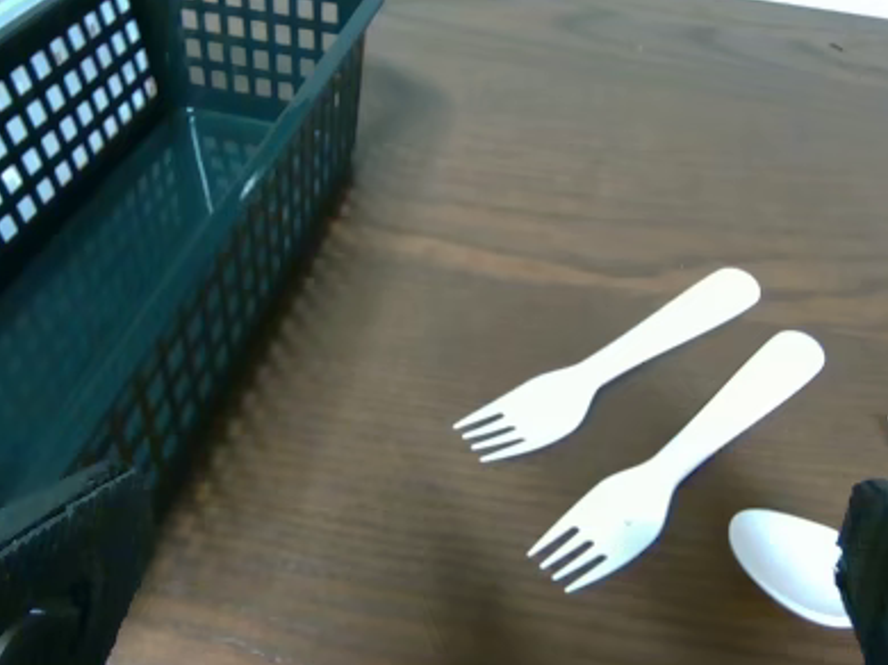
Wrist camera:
Prompt: Give the distance from the end effector fingertips to the spoon located at (782, 545).
1: 19.1 cm
2: 34.9 cm
Response: 1

Prompt: What advance is still needed to bring the fingertips level with the black basket located at (44, 237)?
1: 21.0 cm
2: 10.5 cm
Response: 1

Prompt: Am I, at my fingertips, closer than 10 cm to the white handle located at (720, 297)?
1: Yes
2: No
Response: 2

Prompt: You're trying to reach the black basket located at (44, 237). Move left or right?
1: right
2: left
Response: 2

